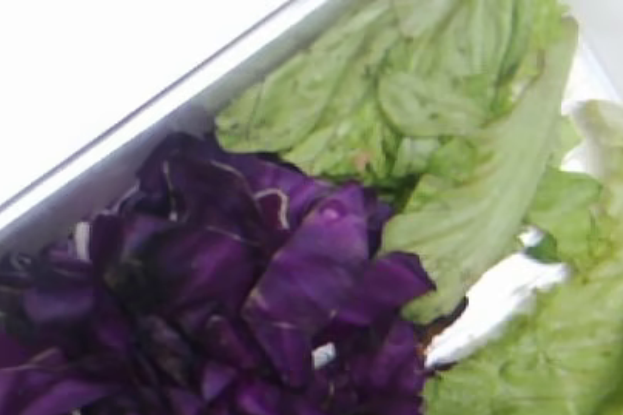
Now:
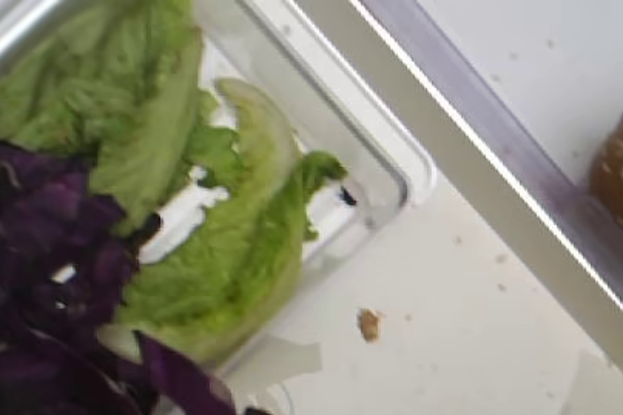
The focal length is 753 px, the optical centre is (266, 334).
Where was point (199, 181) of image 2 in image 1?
[530, 249]
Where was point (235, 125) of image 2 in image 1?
[600, 174]
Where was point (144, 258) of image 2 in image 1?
[433, 351]
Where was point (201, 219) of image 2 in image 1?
[528, 309]
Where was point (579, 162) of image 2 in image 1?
out of view
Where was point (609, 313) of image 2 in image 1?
out of view
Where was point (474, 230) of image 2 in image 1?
out of view
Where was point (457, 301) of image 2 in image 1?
out of view
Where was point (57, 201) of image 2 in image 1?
[343, 257]
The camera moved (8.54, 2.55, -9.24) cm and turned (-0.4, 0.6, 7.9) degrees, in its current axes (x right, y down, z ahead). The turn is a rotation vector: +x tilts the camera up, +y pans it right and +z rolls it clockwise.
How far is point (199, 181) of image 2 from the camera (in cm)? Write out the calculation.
Match in image 1: (530, 249)
Lens distortion: small
Without the rotation = (530, 249) rotated by (0.4, -0.6, -7.9) degrees = (507, 209)
Parallax in x = 507 - 199 = 308 px
Pixels from centre = 507 - 266 = 241 px
Depth = (focal length * move right - pixels from centre * move ahead) / parallax = (753 * 8.54 - 241 * (-9.24)) / 308 = (6430.62 - (-2226.84)) / 308 = 8657.46 / 308 = 28.1 cm
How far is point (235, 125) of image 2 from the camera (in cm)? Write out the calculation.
Match in image 1: (600, 174)
Lens distortion: small
Without the rotation = (600, 174) rotated by (0.4, -0.6, -7.9) degrees = (566, 125)
Parallax in x = 566 - 235 = 331 px
Pixels from centre = 566 - 266 = 300 px
Depth = (focal length * move right - pixels from centre * move ahead) / parallax = (753 * 8.54 - 300 * (-9.24)) / 331 = (6430.62 - (-2772)) / 331 = 9202.62 / 331 = 27.8 cm
